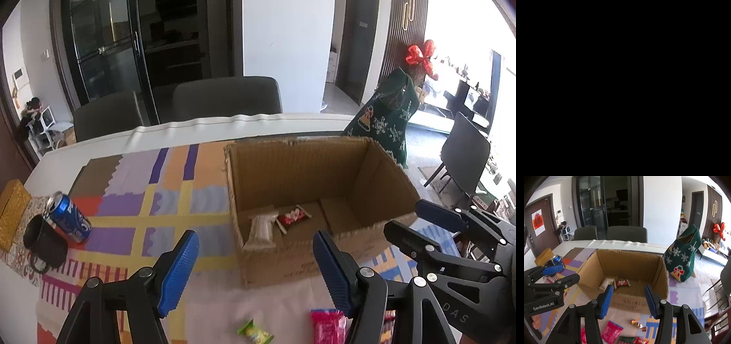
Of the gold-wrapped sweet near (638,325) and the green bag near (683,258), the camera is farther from the green bag.
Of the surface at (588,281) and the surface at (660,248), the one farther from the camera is the surface at (660,248).
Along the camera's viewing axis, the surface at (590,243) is 655mm out.
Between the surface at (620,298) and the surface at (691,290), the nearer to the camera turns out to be the surface at (620,298).
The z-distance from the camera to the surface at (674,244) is 277mm.
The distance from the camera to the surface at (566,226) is 1395mm.
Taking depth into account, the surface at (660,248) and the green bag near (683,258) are 306mm apart.
